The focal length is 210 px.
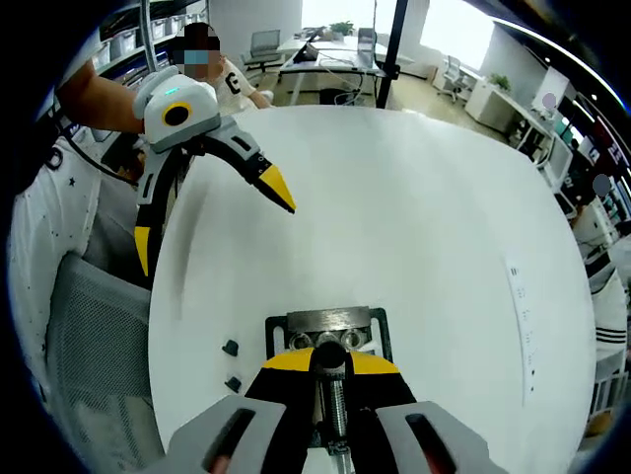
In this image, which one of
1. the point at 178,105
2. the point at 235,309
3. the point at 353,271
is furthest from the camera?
the point at 353,271

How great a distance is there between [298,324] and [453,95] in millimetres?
4516

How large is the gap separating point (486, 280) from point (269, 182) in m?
0.334

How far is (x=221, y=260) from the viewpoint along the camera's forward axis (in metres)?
0.251

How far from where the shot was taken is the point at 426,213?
30.4 centimetres

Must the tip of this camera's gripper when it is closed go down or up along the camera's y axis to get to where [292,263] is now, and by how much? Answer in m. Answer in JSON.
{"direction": "up", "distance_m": 0.044}

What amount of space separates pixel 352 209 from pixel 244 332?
0.218 meters

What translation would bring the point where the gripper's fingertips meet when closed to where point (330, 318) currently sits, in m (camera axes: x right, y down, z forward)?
(0.001, 0.001, 0.057)

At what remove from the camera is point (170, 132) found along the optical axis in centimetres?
12.6

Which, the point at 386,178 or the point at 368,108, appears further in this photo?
the point at 368,108

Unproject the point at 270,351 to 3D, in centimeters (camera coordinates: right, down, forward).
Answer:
(-5.9, 11.0, 20.2)

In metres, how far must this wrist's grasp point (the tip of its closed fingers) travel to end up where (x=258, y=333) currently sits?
0.122

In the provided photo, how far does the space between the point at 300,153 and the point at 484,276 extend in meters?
0.380

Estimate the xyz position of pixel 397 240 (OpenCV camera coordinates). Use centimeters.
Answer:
(10.1, -1.2, 27.7)

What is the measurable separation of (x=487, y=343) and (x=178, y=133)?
442 mm

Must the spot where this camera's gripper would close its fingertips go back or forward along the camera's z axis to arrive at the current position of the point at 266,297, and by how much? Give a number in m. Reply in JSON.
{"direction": "forward", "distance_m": 0.107}

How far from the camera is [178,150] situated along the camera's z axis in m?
0.156

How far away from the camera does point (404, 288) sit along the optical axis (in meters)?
0.245

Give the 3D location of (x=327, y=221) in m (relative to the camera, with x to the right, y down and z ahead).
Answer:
(0.004, -0.037, 0.285)

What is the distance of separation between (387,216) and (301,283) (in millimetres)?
158

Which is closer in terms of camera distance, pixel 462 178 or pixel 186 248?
pixel 186 248

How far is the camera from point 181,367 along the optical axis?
181 mm

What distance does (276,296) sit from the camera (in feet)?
0.767

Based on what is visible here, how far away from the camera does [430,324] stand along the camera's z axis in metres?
0.225

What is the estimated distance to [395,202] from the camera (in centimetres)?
30.9

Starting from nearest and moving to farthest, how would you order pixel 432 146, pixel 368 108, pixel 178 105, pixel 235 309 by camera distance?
pixel 178 105, pixel 235 309, pixel 432 146, pixel 368 108

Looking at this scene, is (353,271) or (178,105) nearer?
(178,105)
